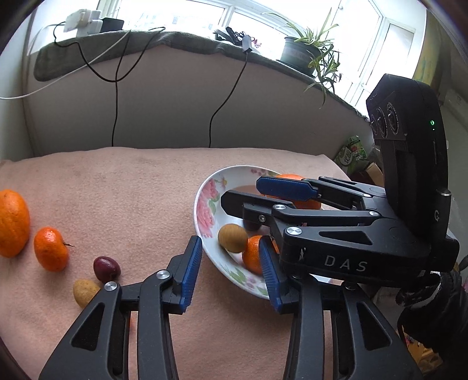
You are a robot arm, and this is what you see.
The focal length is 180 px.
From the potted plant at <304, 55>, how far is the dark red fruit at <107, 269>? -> 65.2 centimeters
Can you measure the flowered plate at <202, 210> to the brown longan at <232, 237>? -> 4.3 centimeters
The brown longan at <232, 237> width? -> 2.6 centimeters
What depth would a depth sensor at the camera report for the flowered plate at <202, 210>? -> 17.1 centimeters
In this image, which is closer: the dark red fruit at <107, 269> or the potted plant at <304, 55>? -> The dark red fruit
